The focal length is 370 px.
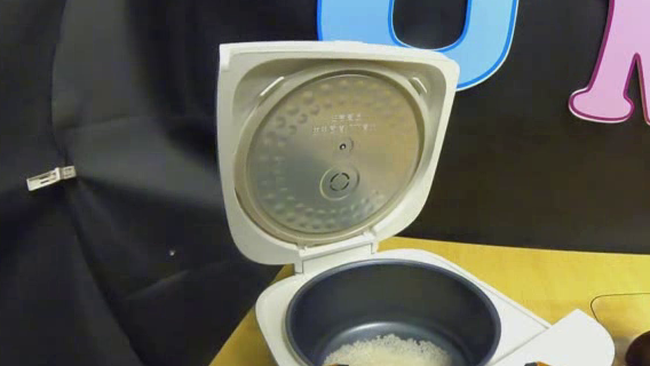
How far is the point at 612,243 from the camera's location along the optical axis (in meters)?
0.558

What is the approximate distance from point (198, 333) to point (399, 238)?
20.26 inches

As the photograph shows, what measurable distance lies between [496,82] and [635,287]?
0.501 meters

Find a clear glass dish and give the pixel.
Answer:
(612, 316)

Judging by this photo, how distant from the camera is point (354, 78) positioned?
0.307 meters

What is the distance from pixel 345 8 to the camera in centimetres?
46.9

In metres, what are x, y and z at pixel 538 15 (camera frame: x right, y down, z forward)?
(0.268, -0.274, 0.395)

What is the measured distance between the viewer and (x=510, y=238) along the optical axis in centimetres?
62.9

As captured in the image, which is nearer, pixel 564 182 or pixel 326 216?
pixel 326 216

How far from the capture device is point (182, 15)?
539mm

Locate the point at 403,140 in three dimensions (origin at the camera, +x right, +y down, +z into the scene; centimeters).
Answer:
(7.9, -5.1, 36.9)

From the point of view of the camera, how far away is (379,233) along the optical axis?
0.413m

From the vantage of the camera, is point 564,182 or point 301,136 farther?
point 564,182

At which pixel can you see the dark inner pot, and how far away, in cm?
(395, 359), 35.2 cm

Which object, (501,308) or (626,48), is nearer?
(501,308)

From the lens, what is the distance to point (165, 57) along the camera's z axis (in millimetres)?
586

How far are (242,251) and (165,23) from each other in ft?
1.617

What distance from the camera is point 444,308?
370 millimetres

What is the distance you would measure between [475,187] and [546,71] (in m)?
0.253
